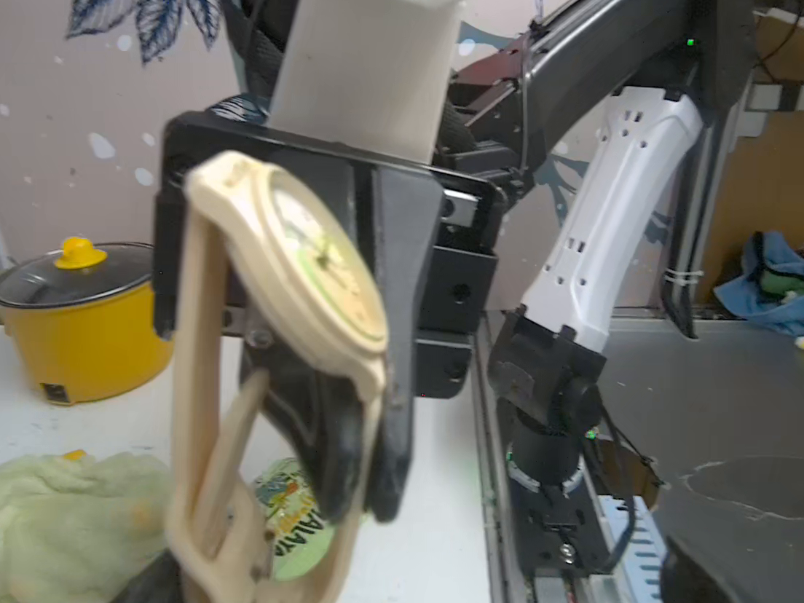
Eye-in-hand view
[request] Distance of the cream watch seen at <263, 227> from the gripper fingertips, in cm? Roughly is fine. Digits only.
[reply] 7
